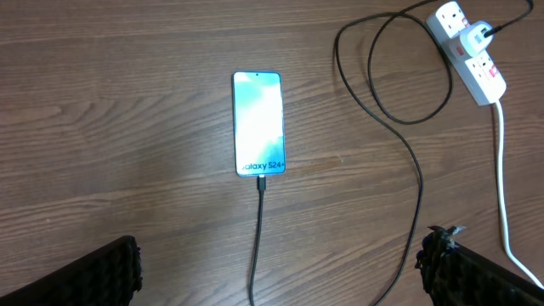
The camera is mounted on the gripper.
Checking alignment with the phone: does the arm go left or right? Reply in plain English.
Relative to the end effector, the phone falls on the left.
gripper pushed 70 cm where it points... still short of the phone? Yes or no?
No.
